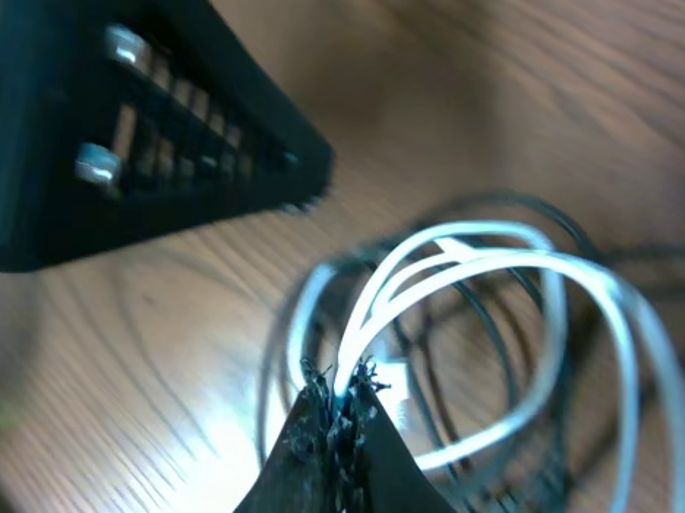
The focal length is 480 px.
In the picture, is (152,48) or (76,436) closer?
(152,48)

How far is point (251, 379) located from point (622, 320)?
0.192 metres

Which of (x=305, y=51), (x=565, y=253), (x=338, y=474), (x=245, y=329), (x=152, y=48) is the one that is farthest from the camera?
(x=305, y=51)

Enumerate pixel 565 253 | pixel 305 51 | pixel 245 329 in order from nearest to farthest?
pixel 565 253
pixel 245 329
pixel 305 51

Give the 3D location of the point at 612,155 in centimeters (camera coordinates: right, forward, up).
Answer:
(13.9, 24.9, 5.2)

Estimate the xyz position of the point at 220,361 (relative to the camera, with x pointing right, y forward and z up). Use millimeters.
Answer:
(-70, 270, -60)

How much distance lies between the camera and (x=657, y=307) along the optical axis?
0.752 feet

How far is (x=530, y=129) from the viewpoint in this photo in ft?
0.856

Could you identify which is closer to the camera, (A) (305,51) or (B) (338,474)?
(B) (338,474)

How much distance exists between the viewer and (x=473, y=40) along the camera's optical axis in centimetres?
28.0

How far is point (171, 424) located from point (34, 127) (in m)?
0.231

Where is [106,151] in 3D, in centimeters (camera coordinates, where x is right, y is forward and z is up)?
(-4.4, 8.7, 2.0)

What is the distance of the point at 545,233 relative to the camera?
0.812 feet

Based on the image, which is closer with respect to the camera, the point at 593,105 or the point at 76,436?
the point at 593,105

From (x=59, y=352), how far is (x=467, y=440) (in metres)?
0.250

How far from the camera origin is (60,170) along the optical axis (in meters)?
0.080

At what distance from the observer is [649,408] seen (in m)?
0.221

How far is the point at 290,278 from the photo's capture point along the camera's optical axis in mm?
272

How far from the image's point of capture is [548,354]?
0.235 meters

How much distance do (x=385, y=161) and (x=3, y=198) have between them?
22.1cm

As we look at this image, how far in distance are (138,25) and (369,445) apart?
3.32 inches

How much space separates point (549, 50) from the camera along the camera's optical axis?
0.881 feet

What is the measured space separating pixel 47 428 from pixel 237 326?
0.138 metres
